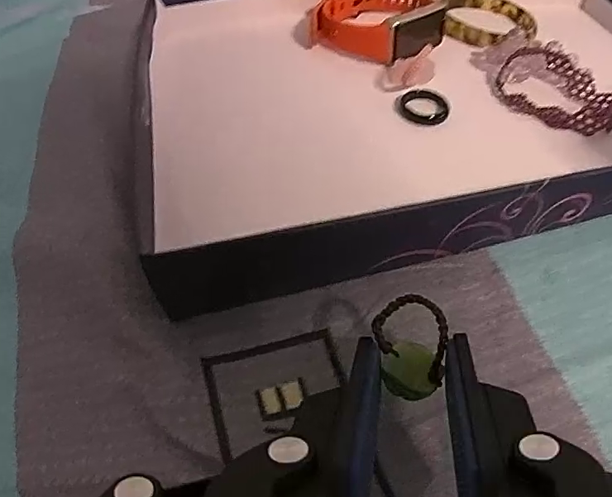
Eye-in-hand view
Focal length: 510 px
<question>is the camera less than 260mm away from the point at [56, 250]</question>
<answer>Yes</answer>
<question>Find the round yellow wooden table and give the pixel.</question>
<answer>Not visible</answer>
<question>Distance, the green pendant at [409, 372] to the point at [23, 229] in mm?</question>
<answer>153mm</answer>
